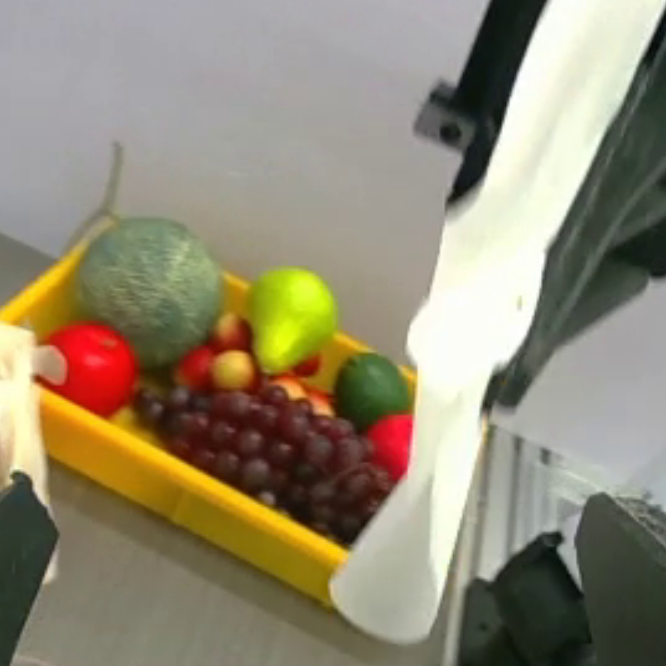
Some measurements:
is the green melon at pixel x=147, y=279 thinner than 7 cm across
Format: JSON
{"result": false}
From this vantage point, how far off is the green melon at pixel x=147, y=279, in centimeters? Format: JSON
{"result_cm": 73.1}
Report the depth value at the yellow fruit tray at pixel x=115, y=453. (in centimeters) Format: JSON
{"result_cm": 67.2}
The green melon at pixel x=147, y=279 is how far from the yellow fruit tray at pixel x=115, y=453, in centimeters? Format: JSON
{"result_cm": 14.0}
